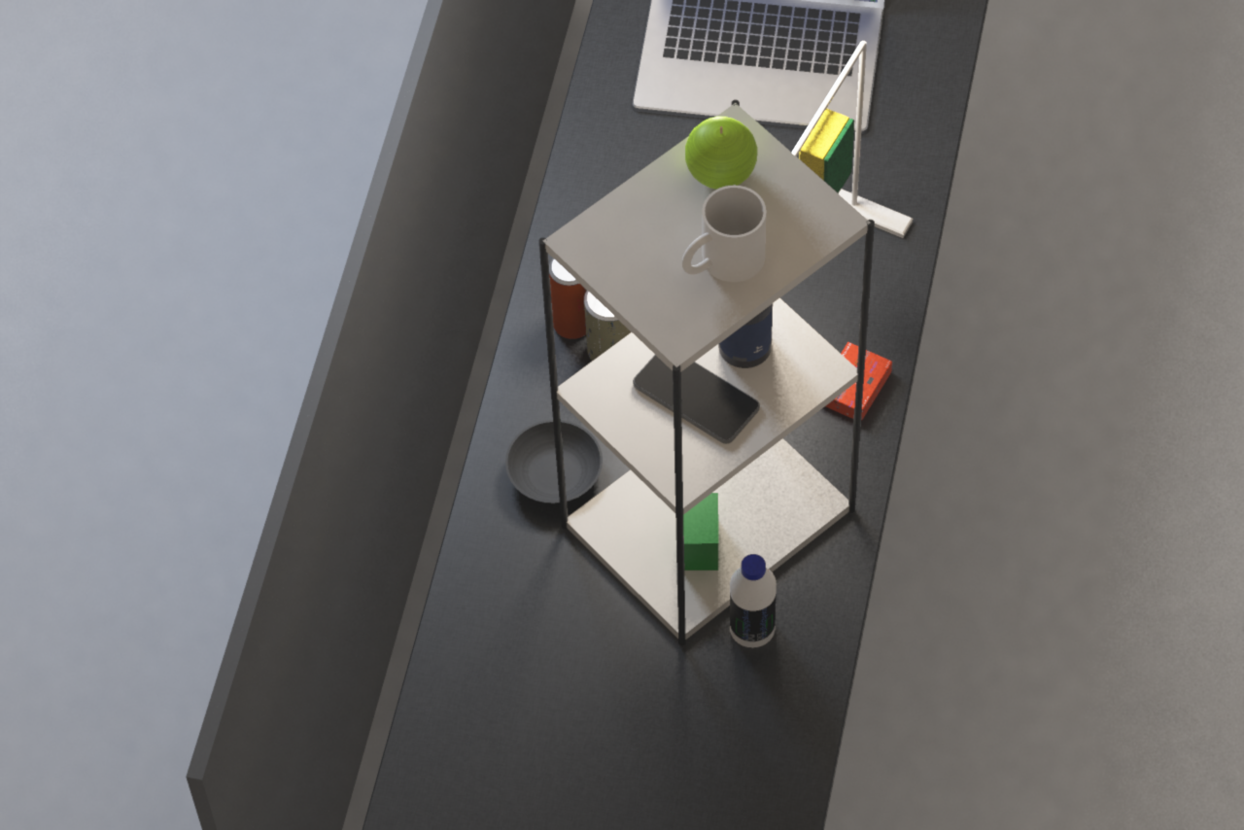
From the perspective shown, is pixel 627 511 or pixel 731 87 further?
pixel 731 87

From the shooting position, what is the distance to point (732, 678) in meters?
4.112

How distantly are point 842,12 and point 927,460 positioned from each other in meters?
0.801

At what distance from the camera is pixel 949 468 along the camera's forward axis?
16.751 feet

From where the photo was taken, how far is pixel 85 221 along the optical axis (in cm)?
539.4

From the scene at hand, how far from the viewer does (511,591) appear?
4186 mm

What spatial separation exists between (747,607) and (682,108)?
83.7cm

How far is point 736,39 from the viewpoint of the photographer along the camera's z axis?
4628 mm

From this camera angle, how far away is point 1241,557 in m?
5.011

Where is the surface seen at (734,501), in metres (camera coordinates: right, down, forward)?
(0.142, 0.110, 4.229)

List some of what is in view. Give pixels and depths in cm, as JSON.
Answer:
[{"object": "can", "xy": [567, 302], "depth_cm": 430.8}, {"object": "bottle", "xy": [752, 603], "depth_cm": 404.0}]

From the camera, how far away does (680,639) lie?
13.530ft

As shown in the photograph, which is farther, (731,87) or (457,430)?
(457,430)

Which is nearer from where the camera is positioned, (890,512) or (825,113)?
(825,113)

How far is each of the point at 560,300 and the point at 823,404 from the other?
498mm

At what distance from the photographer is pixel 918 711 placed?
488.6 centimetres

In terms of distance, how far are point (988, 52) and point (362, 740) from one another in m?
1.612

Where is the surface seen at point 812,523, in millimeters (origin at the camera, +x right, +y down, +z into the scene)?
(241, 137, 4209)
